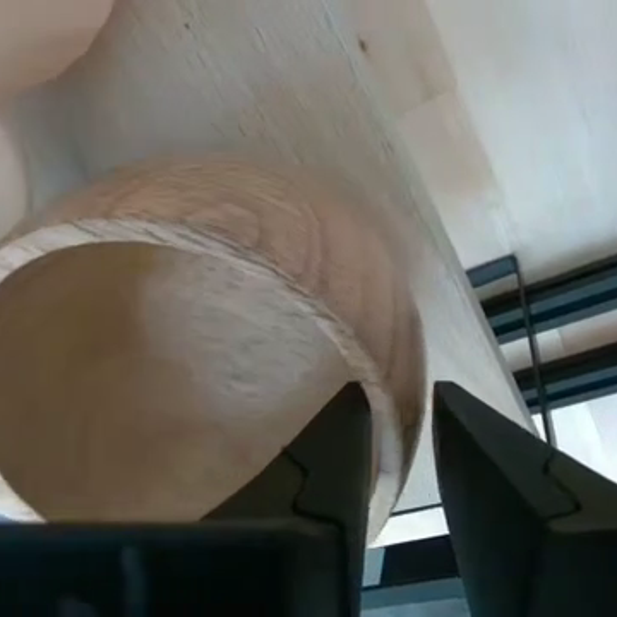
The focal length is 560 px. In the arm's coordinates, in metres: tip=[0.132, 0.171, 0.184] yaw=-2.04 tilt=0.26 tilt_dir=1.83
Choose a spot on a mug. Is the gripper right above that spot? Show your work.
Mug: pixel (144, 395)
Going straight down, the gripper lands at: (403, 409)
Gap right in the picture ≈ -0.069 m
Gap up in the picture ≈ -0.019 m (as if seen from straight overhead; perspective puts the point's pixel above the landing spot)
Picture right, in the arm's axes = (cos(yaw), sin(yaw)) = (cos(-2.04), sin(-2.04)) = (-0.452, -0.892)
Picture up, in the arm's axes = (-sin(yaw), cos(yaw)) = (0.892, -0.452)
Move = gap right × picture right + gap up × picture up = -0.069 × (-0.452, -0.892) + (-0.019) × (0.892, -0.452) = (0.014, 0.070) m
Target = tip + move = (0.132, 0.171) + (0.014, 0.070) = (0.146, 0.241) m
Length of the move = √(0.014² + 0.070²) = 0.071 m
Lined up (within 0.02 m)? 0.071 ≥ 0.02, so no
